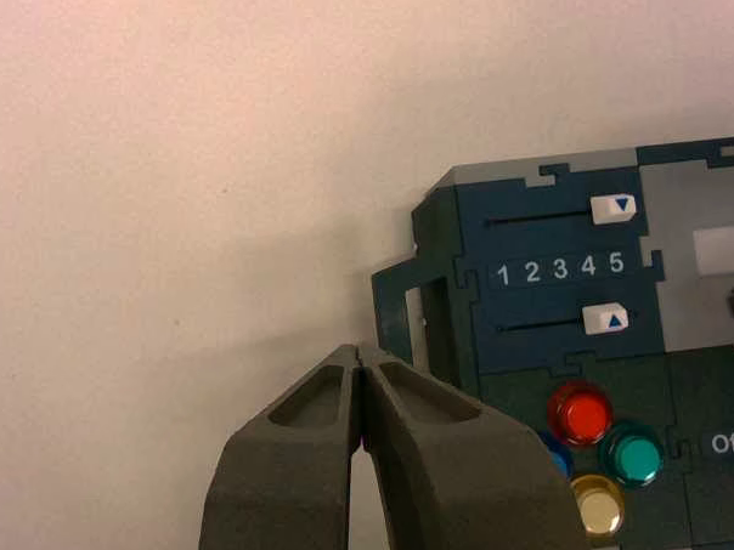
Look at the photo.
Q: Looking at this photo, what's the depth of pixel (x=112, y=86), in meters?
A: 0.348 m
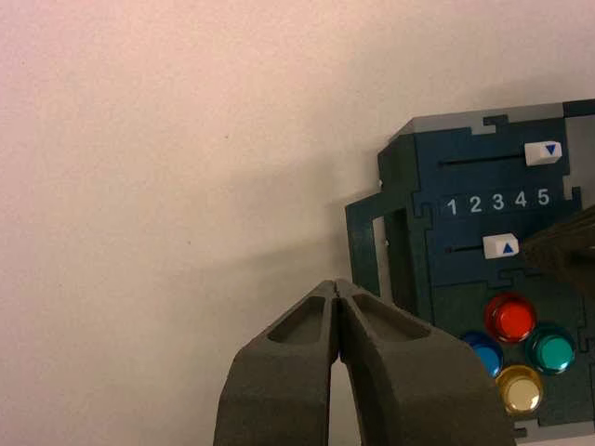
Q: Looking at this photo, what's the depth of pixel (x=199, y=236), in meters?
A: 0.342 m
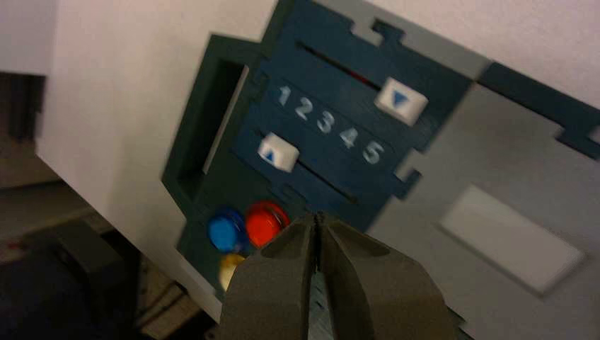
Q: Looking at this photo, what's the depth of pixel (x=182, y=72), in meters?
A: 0.319 m
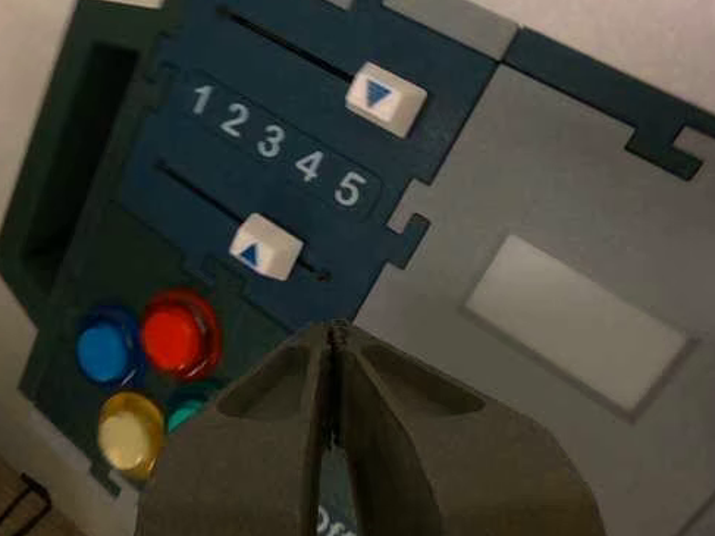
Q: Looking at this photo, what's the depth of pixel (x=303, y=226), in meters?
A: 0.192 m
